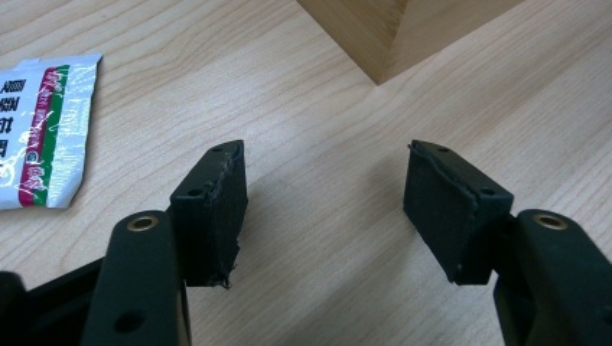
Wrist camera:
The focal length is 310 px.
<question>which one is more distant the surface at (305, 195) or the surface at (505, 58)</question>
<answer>the surface at (505, 58)</answer>
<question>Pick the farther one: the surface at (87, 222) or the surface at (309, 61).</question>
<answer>the surface at (309, 61)</answer>
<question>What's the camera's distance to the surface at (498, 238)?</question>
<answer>6.7 cm</answer>
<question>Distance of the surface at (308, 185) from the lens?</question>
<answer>10.9 cm</answer>
